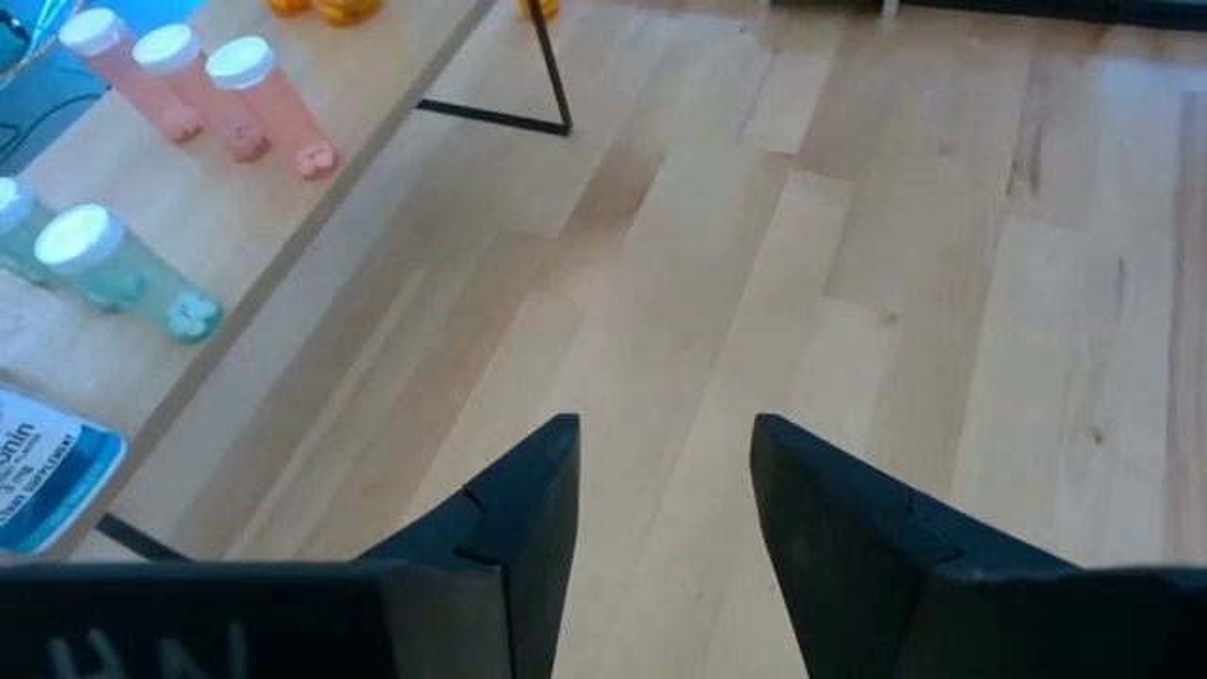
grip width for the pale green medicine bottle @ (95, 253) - 0.03 m.
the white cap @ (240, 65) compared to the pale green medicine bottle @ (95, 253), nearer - The pale green medicine bottle.
